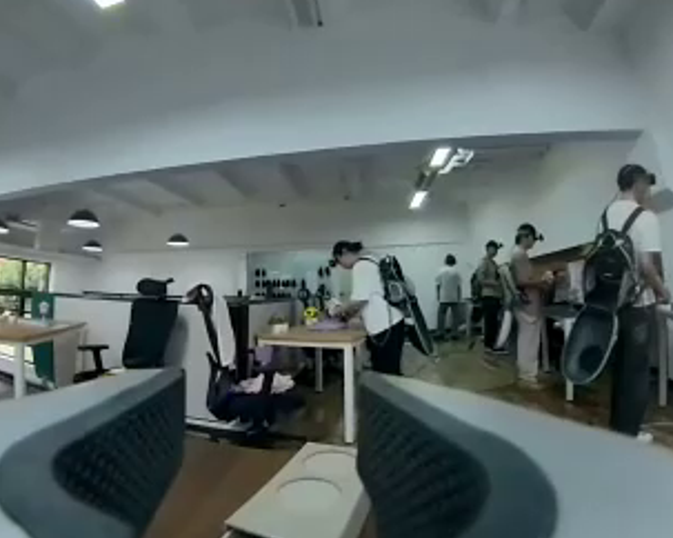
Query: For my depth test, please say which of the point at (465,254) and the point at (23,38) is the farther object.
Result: the point at (465,254)
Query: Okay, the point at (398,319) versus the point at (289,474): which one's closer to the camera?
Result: the point at (289,474)
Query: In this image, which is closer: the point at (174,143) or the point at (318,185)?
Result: the point at (174,143)
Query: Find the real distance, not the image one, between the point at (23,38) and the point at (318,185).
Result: 467 centimetres
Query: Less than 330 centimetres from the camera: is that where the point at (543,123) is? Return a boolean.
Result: true
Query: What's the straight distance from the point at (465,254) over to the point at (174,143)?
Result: 496 centimetres
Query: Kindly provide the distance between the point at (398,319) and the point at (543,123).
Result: 187 centimetres
